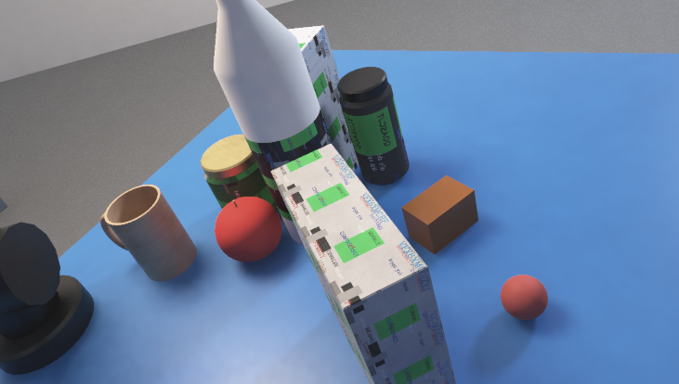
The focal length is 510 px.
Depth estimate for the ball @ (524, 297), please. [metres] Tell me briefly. Depth: 0.446 m.
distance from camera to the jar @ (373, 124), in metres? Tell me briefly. That's 0.601 m.
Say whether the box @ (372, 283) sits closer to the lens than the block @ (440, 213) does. yes
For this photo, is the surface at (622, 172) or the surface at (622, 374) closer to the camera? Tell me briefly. The surface at (622, 374) is closest.
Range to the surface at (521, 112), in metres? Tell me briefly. Looks like 0.705 m.
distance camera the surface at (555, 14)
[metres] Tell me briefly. Estimated at 2.236 m.
